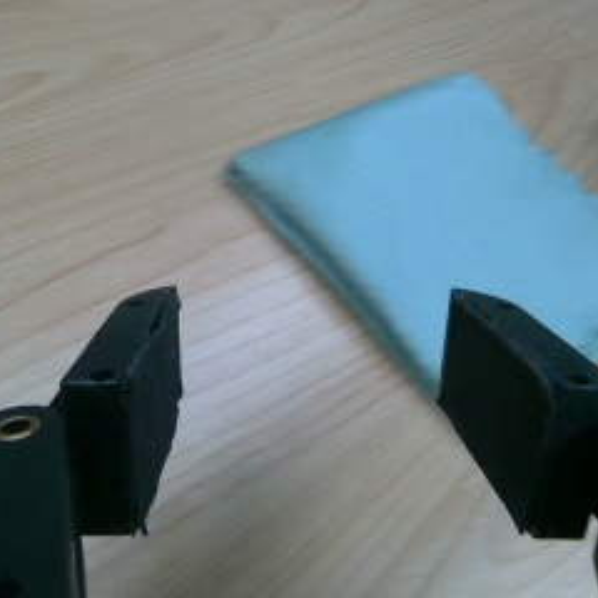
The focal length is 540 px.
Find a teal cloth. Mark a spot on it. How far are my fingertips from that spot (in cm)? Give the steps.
Where the fingertips would meet: at (305, 335), depth ≈ 11.4 cm
Teal cloth: at (414, 195), depth ≈ 20.0 cm
Forward = object depth − fingertip depth = 20.0 − 11.4 = 8.6 cm
Right of the fingertips ≈ 4.8 cm
Down from the fingertips ≈ -4.6 cm
Total distance = √(forward² + right² + down²) = √(8.6² + 4.8² + (-4.6)²) = 10.9 cm
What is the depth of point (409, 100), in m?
0.22
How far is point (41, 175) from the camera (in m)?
0.18
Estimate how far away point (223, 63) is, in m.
0.24
